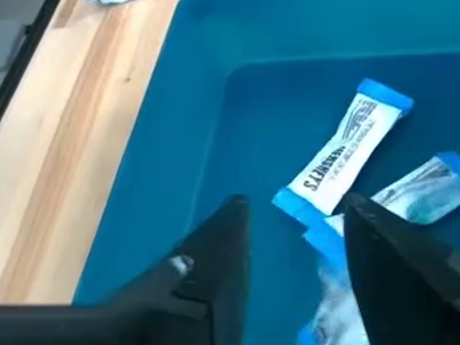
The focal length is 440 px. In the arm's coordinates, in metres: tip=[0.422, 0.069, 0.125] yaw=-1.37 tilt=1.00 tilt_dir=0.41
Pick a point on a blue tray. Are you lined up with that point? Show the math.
Blue tray: pixel (411, 23)
Going straight down, the gripper lands at: (366, 324)
Gap right in the image ~ 0.050 m
Gap up in the image ~ 0.156 m
Image right, in the arm's axes = (cos(yaw), sin(yaw)) = (cos(-1.37), sin(-1.37)) = (0.199, -0.980)
Image up, in the arm's axes = (-sin(yaw), cos(yaw)) = (0.980, 0.199)
Move = gap right * image right + gap up * image up = 0.050 * (0.199, -0.980) + 0.156 * (0.980, 0.199) = (0.163, -0.018) m
New position = tip + move = (0.422, 0.069) + (0.163, -0.018) = (0.585, 0.051) m
Distance to move = sqrt(0.163**2 + (-0.018)**2) = 0.164 m
Lined up (within 0.02 m)? 0.164 >= 0.02, so no
